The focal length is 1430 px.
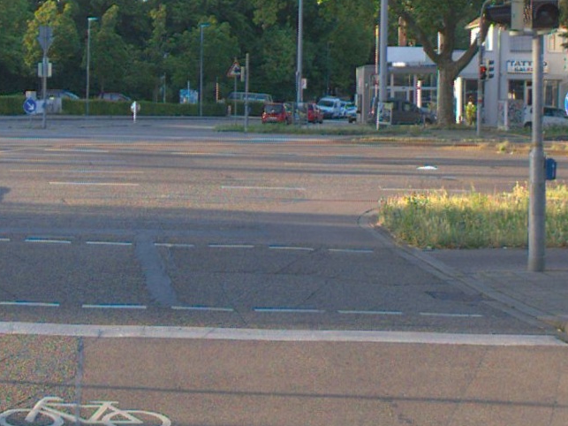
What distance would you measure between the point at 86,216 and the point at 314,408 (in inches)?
449

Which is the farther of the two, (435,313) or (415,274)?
(415,274)

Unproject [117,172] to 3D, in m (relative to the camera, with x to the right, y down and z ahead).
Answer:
(-3.24, -0.74, 27.51)

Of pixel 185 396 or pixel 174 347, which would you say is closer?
pixel 185 396

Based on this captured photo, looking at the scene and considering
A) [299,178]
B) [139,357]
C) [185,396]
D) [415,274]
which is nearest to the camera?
[185,396]

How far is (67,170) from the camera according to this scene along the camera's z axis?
28.1m

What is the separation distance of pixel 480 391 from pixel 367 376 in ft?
2.43

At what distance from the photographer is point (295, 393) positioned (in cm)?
811

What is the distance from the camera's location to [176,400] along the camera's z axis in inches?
307

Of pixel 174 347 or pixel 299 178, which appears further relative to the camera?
pixel 299 178

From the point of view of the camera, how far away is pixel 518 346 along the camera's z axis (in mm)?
10028

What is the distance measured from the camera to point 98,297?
11.9 m

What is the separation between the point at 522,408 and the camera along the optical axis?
785 centimetres

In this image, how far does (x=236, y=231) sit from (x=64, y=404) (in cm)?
996

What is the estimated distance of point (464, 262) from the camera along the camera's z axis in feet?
50.5

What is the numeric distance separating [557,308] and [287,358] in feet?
12.2

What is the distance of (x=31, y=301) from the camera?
1140cm

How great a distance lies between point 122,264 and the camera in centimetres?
1393

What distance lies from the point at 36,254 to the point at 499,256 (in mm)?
4998

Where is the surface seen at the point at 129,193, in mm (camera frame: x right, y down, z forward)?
(-2537, -306, 23395)

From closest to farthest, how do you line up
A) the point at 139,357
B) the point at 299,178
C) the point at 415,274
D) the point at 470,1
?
the point at 139,357 < the point at 415,274 < the point at 299,178 < the point at 470,1

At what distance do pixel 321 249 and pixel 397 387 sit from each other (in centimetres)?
795

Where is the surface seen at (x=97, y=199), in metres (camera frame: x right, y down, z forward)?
(-2.84, -0.19, 21.70)
